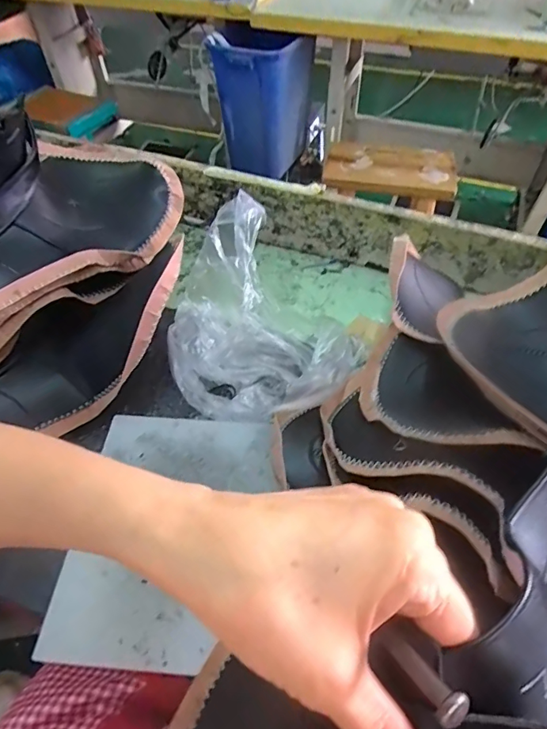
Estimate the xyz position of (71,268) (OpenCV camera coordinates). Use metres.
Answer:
(-0.189, -0.090, 0.420)

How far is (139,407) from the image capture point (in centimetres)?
47.5

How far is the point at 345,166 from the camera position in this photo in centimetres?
130.7

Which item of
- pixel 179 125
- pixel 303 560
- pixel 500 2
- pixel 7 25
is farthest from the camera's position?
pixel 179 125

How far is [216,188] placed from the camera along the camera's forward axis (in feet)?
2.14

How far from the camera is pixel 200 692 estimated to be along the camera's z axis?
290 millimetres

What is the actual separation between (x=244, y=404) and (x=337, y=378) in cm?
9.4

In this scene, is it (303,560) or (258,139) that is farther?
(258,139)

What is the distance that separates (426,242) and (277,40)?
1354 millimetres

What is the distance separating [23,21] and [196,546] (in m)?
2.24

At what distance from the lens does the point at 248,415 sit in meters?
0.43

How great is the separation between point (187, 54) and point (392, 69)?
87.8 centimetres

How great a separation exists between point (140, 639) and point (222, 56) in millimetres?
1654

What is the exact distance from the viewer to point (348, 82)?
1.71m

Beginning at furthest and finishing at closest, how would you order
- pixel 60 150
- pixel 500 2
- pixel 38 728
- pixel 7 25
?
pixel 7 25
pixel 500 2
pixel 60 150
pixel 38 728

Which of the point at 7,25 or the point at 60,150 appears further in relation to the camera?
the point at 7,25

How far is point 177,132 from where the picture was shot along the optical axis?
6.741ft

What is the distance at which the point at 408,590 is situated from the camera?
145 mm

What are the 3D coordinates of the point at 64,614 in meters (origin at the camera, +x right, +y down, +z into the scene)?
(-0.152, 0.183, 0.328)

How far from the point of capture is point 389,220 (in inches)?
22.66

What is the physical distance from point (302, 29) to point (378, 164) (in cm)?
59.8

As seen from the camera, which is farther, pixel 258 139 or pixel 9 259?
pixel 258 139

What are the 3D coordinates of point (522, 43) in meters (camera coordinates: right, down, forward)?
(0.654, -0.843, 1.181)
